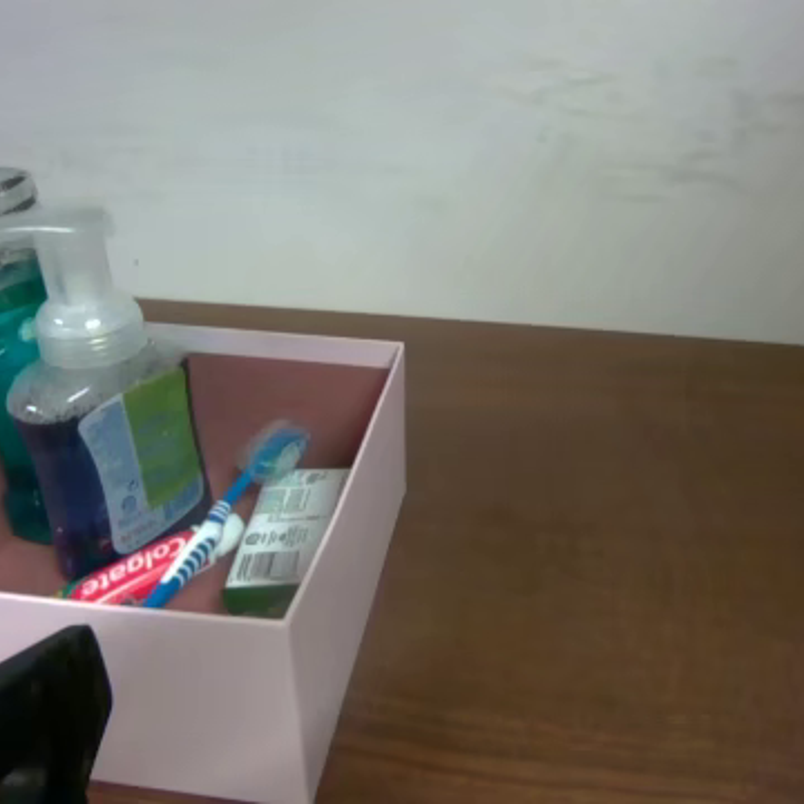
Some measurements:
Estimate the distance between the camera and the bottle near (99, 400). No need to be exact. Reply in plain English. The camera is 302 mm from the bottle near (99, 400).
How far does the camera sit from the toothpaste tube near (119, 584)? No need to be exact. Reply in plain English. I'd estimate 319 mm.
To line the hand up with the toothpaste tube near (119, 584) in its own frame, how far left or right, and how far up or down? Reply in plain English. The sideways and vertical offset from the gripper's axis to the toothpaste tube near (119, 584) is 149 mm to the left and 136 mm down.
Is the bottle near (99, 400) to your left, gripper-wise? yes
